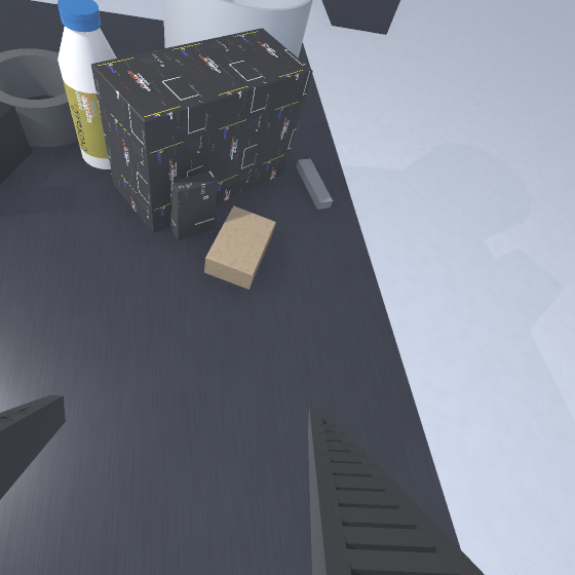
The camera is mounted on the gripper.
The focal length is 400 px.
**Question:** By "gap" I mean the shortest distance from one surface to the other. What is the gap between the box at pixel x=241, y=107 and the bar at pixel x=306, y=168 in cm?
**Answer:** 2.1

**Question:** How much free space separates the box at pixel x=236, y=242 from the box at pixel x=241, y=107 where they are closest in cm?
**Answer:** 2.8

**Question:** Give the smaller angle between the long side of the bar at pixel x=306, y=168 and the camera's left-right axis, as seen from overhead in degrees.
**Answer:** 69

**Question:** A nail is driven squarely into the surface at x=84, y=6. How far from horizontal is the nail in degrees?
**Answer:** 90

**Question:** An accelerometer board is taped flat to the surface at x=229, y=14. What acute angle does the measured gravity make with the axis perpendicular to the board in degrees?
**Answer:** 90

